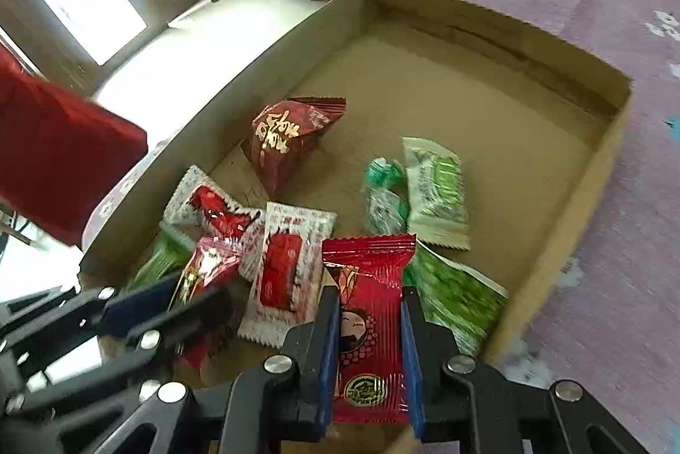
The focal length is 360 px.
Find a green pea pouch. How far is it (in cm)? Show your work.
Pixel: (438, 218)
Opposite edges: (409, 195), (464, 191)
Apparent span = sqrt((464 - 409)^2 + (195 - 191)^2) = 55 px
Real span: about 2.7 cm
Depth = focal length * real span / apparent span = 360 * 2.7 / 55 = 17.7 cm
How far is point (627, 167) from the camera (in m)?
0.17
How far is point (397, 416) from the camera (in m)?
0.10
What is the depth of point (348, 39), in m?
0.25
